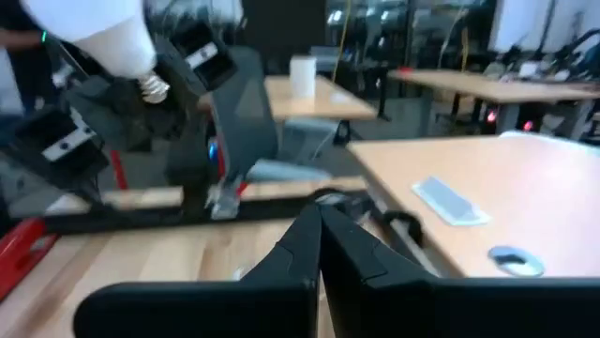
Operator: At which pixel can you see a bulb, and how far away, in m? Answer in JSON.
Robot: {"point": [94, 27], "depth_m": 0.158}
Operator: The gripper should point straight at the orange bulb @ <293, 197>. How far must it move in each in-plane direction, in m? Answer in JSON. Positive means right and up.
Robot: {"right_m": null, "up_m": null}
